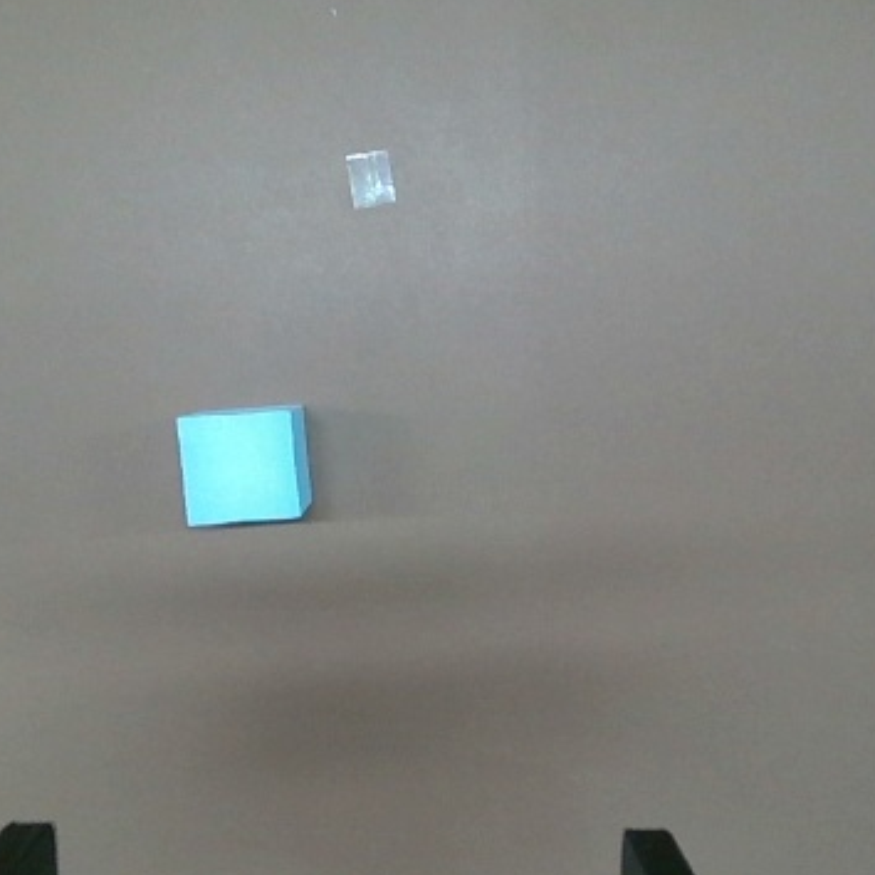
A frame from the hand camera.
required jaw opening for the blue block at (243, 456): 7.1 cm.
camera depth of the blue block at (243, 456): 54.4 cm.
measured depth of the small pale scrap at (364, 166): 56.1 cm.
